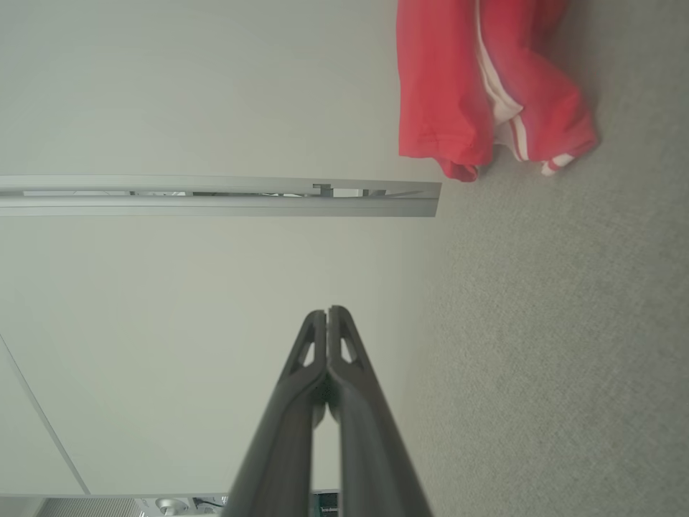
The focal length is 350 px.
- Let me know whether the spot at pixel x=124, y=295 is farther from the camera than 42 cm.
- Yes.
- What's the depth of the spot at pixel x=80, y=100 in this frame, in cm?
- That's 45.7 cm.
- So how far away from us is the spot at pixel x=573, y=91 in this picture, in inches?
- 6.6 in.
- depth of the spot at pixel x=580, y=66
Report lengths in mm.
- Around 182 mm.
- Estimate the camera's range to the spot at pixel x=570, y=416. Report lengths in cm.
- Close to 18.8 cm.
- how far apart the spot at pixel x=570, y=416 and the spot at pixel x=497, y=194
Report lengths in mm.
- It comes to 150 mm.
